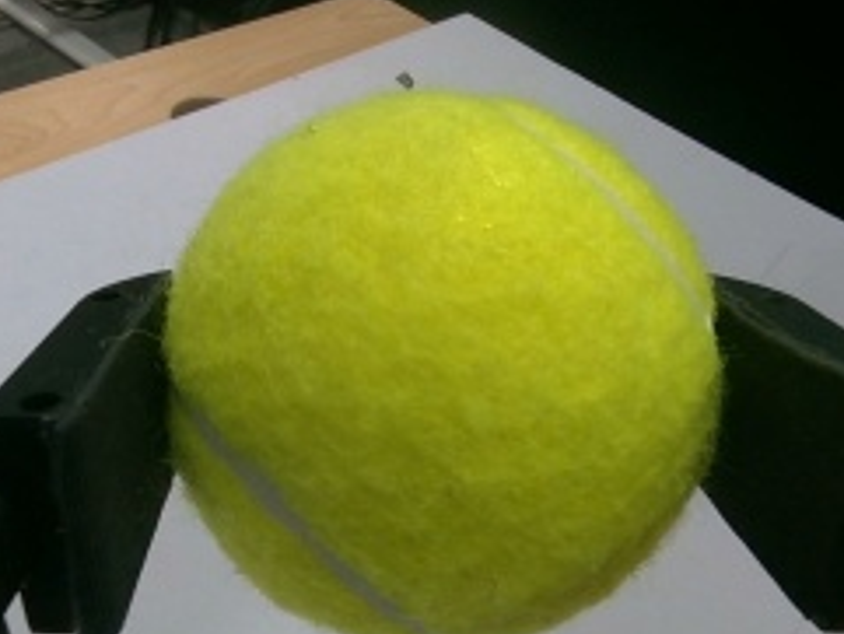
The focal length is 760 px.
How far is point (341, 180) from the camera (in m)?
0.083
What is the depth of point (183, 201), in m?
0.383
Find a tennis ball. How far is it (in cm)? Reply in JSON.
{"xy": [439, 348], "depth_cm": 7.7}
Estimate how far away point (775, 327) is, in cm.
9.1
